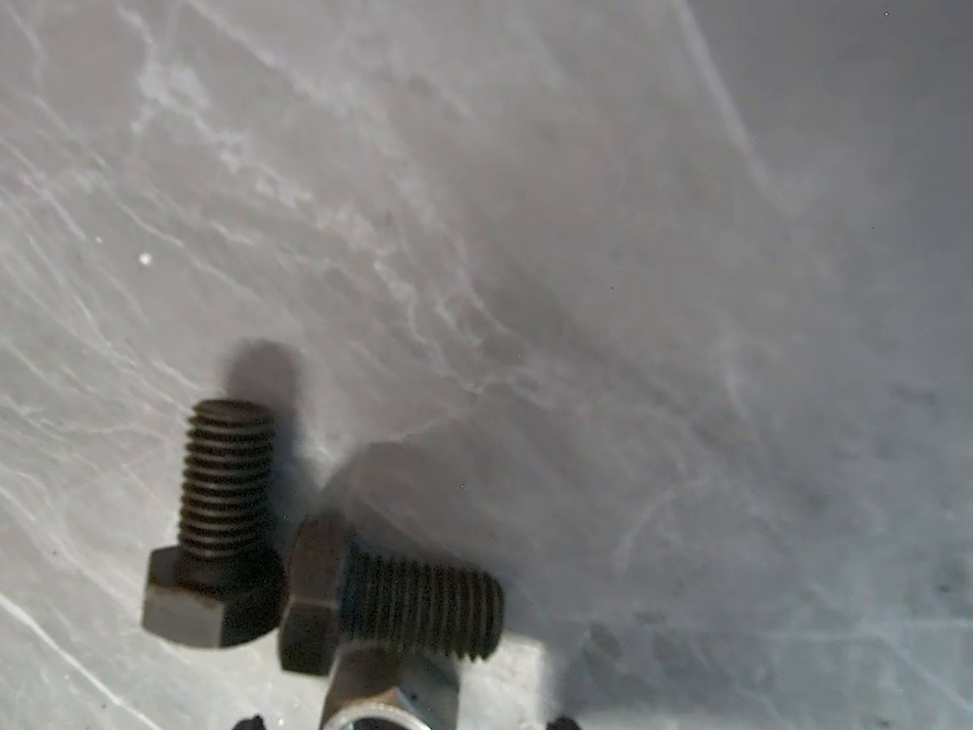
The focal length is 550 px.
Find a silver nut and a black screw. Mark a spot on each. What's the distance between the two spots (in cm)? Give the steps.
Silver nut: at (392, 702), depth ≈ 9.3 cm
Black screw: at (424, 608), depth ≈ 8.4 cm
Difference in the image plane ≈ 1.8 cm
Depth difference = 9.3 − 8.4 = 0.9 cm
Total distance = √(difference in the image plane² + depth difference²) = √(1.8² + 0.9²) = 2.0 cm
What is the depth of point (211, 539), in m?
0.08
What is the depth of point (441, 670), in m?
0.10
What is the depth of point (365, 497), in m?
0.10
